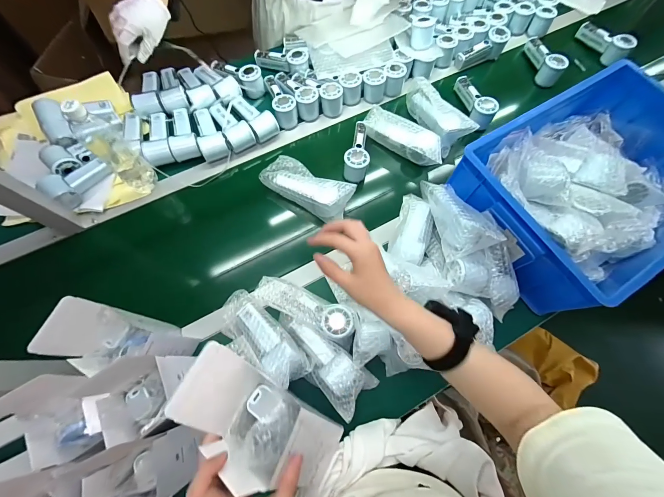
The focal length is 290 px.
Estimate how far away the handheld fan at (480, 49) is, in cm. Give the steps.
Edges: (457, 69), (509, 30)
Real size ≈ 18.5 cm
Apparent size = sqrt((509 - 457)^2 + (69 - 30)^2) = 65 px
Distance from the camera = focal length * real size / apparent size = 290 * 18.5 / 65 = 82.5 cm
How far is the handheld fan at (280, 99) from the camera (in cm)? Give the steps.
Edges: (271, 75), (288, 130)
Real size ≈ 14.8 cm
Apparent size = sqrt((288 - 271)^2 + (130 - 75)^2) = 58 px
Distance from the camera = focal length * real size / apparent size = 290 * 14.8 / 58 = 74.0 cm
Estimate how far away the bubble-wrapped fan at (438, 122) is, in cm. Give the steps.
Edges: (411, 80), (463, 136)
Real size ≈ 19.2 cm
Apparent size = sqrt((463 - 411)^2 + (136 - 80)^2) = 76 px
Distance from the camera = focal length * real size / apparent size = 290 * 19.2 / 76 = 73.3 cm
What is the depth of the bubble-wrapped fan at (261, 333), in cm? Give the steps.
Edges: (226, 300), (299, 378)
Real size ≈ 19.5 cm
Apparent size = sqrt((299 - 226)^2 + (378 - 300)^2) = 107 px
Distance from the camera = focal length * real size / apparent size = 290 * 19.5 / 107 = 52.9 cm
